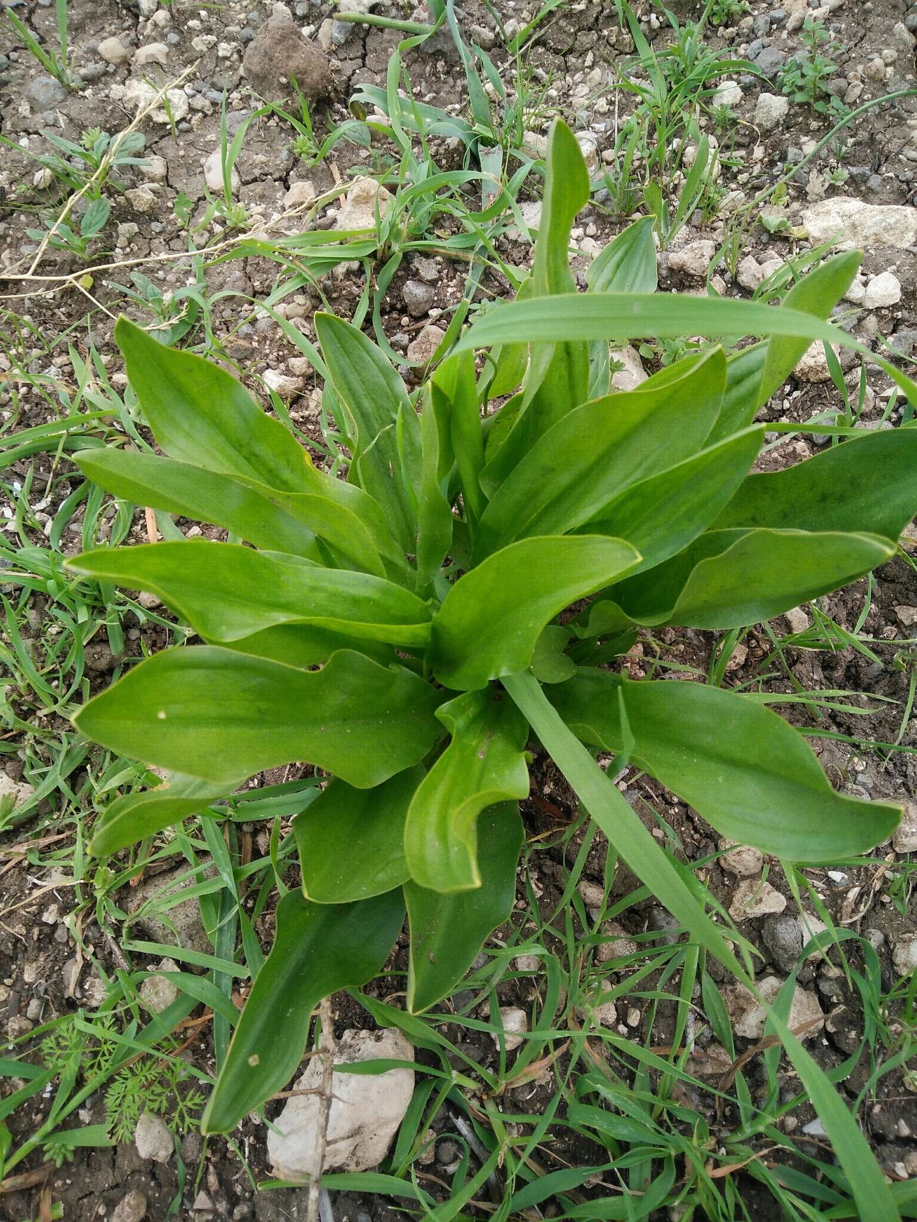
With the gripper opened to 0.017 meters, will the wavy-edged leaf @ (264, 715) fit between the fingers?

Nope

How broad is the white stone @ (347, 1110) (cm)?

4.5 centimeters

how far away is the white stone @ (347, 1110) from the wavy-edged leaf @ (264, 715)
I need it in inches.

6.9 inches

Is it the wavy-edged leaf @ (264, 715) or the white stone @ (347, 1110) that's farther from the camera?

The white stone

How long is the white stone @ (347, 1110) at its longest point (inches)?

2.9 inches

